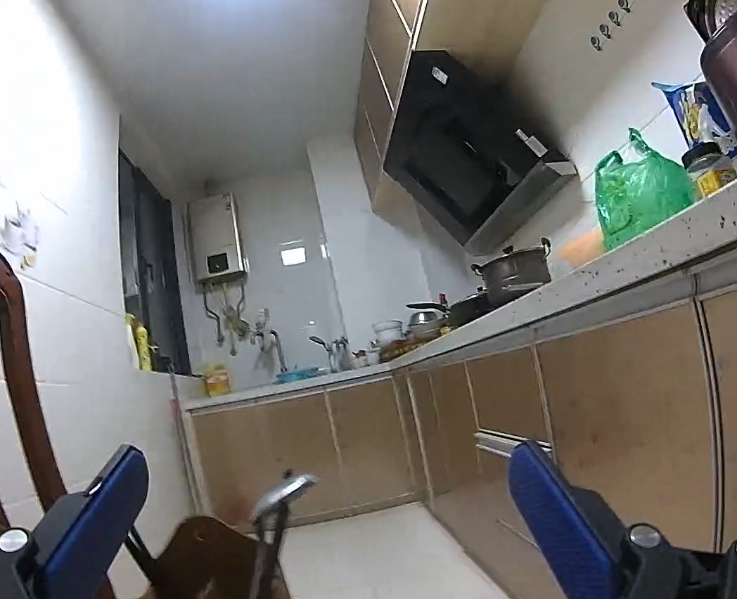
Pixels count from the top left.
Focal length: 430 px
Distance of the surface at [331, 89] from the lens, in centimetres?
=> The surface at [331, 89] sits about 229.1 cm away.
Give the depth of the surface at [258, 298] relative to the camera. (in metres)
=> Roughly 2.859 m.
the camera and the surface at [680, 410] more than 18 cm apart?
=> yes
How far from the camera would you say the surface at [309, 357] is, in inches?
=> 108.9 in or so.
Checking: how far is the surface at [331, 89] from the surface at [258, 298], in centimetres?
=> Straight line: 143.9 cm.
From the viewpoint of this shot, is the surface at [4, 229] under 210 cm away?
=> yes
